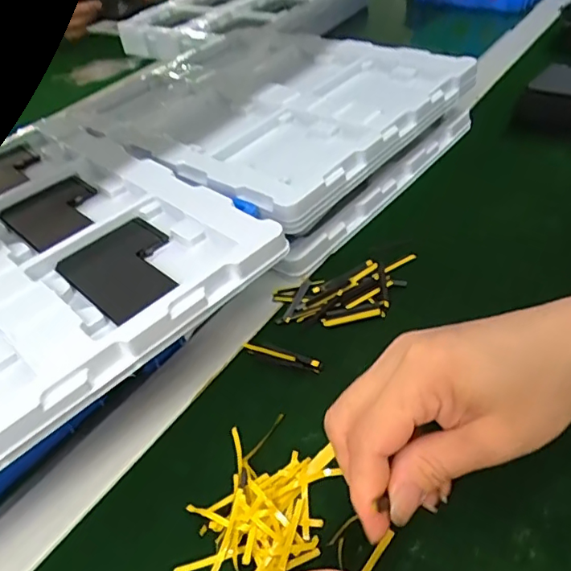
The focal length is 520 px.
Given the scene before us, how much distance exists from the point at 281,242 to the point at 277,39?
0.423 meters

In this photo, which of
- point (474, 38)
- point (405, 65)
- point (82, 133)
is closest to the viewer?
point (82, 133)

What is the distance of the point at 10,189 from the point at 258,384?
0.875 feet

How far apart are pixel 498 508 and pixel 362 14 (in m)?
1.012

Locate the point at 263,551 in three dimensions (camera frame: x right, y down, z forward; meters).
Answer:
(-0.011, 0.128, 0.252)

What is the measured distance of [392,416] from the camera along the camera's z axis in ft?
0.678

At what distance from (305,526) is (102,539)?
0.109 m

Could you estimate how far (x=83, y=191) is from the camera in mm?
402

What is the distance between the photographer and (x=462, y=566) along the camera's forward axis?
240 millimetres

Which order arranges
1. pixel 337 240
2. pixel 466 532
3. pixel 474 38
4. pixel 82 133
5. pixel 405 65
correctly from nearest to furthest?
pixel 466 532
pixel 337 240
pixel 82 133
pixel 405 65
pixel 474 38

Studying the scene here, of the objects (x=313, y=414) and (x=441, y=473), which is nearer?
(x=441, y=473)

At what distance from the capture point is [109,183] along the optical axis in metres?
0.402

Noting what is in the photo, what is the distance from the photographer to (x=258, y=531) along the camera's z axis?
25.6cm

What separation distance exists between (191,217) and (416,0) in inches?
33.82

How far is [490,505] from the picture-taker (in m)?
0.256

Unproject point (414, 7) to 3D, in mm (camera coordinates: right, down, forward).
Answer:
(246, -531, 1000)

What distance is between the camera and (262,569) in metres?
0.247

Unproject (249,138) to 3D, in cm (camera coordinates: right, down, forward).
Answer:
(-3.3, -13.4, 47.7)

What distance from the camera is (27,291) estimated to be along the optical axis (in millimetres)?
307

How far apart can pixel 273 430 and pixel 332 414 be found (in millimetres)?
81

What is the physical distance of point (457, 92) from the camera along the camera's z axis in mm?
493

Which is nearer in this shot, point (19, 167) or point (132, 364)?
point (132, 364)

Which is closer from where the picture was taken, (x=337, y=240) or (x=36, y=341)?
(x=36, y=341)
